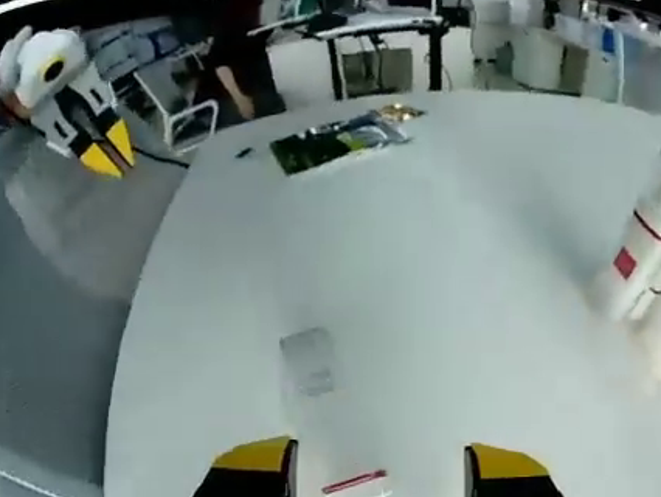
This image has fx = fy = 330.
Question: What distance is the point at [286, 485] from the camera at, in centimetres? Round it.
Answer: 7 centimetres.

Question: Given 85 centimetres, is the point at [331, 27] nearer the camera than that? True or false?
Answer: True.

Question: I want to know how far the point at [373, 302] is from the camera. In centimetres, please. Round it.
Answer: 20 centimetres.

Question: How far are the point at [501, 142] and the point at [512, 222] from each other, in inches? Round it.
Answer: 7 inches.

